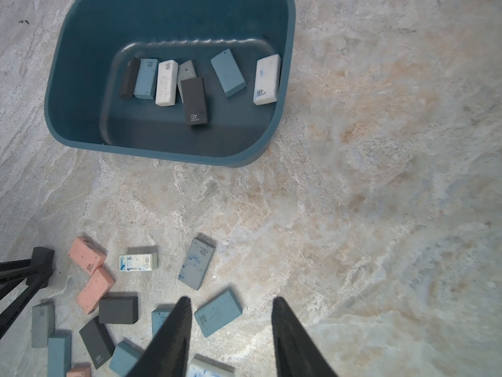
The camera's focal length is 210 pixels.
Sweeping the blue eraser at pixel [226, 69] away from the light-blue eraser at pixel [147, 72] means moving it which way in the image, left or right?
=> right
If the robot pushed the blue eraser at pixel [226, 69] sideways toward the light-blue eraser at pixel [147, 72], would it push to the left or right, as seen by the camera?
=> left
